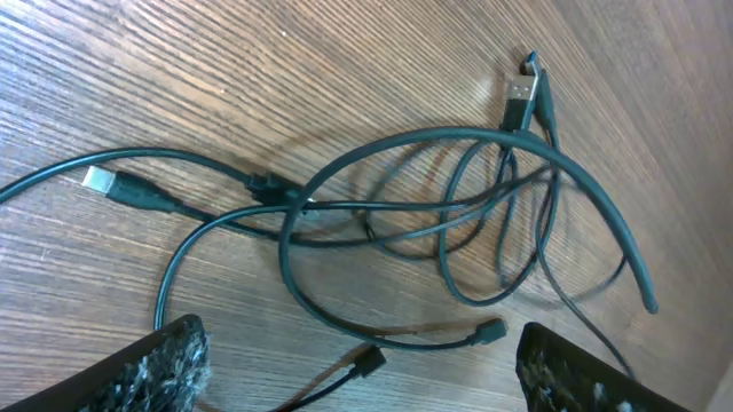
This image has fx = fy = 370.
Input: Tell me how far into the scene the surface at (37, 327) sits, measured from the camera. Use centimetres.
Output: 12.9 cm
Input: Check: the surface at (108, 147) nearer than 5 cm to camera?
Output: No
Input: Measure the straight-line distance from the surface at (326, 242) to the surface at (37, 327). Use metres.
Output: 0.111 m
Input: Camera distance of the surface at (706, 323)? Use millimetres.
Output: 511 mm
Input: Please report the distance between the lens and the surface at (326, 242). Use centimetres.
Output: 17.7 cm
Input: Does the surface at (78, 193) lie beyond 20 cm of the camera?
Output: No
